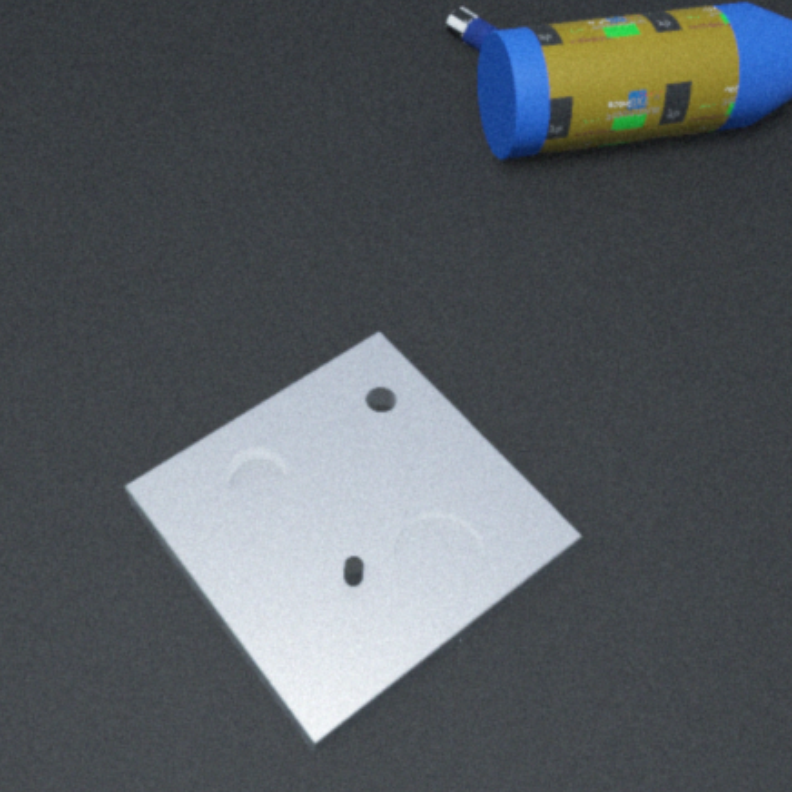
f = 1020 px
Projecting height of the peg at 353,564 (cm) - 1 cm
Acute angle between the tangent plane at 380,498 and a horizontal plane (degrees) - 0°
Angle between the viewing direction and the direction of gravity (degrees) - 35°
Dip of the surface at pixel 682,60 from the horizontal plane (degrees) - 38°
